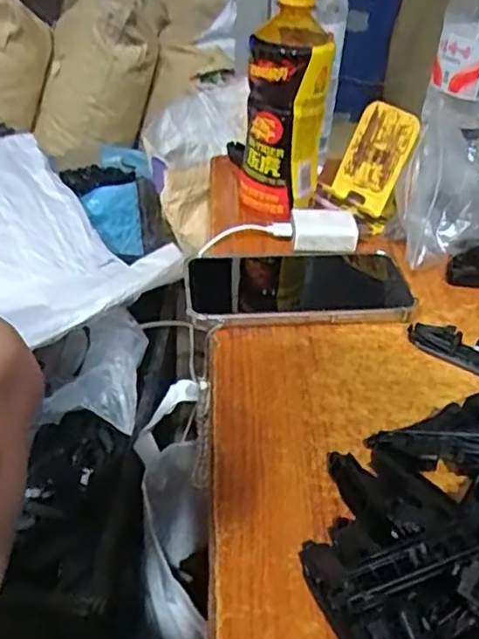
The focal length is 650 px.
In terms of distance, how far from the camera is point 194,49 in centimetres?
132.8

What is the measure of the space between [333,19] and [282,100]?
0.116 metres

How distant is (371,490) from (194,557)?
56.0 cm

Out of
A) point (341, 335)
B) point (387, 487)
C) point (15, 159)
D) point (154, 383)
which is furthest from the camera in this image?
point (15, 159)

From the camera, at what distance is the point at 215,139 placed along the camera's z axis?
94.9cm

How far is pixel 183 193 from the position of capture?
2.404 feet

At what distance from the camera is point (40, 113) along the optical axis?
4.648 feet

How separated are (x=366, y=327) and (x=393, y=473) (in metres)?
0.152

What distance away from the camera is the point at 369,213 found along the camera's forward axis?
0.568m

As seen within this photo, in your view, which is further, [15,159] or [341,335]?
[15,159]

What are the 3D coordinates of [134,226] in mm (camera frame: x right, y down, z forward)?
(-169, -150, 1062)

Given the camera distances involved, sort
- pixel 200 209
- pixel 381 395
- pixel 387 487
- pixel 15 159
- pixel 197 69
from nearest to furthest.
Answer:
1. pixel 387 487
2. pixel 381 395
3. pixel 200 209
4. pixel 15 159
5. pixel 197 69

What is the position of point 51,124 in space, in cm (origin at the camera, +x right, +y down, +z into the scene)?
(-40.5, -42.1, 142.1)

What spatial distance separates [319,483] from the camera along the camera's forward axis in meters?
0.358

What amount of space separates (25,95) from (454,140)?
1.103 metres

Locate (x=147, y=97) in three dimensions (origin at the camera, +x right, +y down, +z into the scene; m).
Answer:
(-0.198, -0.481, 1.420)

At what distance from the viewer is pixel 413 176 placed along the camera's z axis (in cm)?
51.8

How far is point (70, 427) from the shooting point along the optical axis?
804 millimetres

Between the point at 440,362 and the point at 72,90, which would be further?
the point at 72,90

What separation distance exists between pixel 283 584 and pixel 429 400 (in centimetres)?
16.4

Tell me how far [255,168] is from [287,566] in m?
0.357

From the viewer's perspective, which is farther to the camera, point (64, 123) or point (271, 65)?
point (64, 123)

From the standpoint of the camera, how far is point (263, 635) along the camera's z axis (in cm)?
28.9
